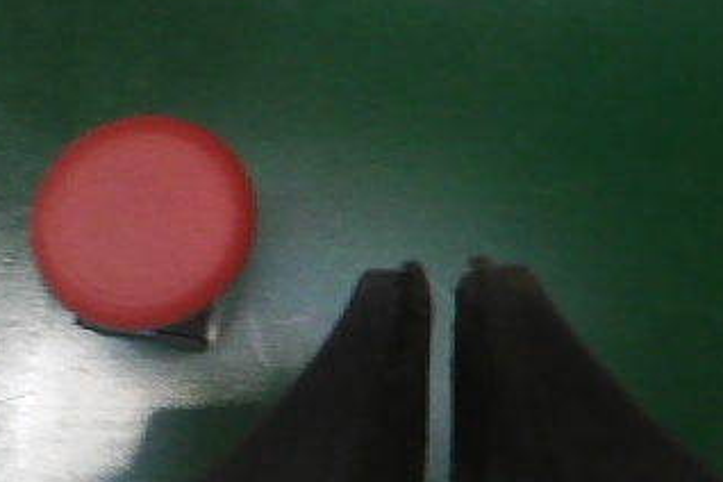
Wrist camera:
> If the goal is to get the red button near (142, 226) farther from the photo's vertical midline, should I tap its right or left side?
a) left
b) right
b
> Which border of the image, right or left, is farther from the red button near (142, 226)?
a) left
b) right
b
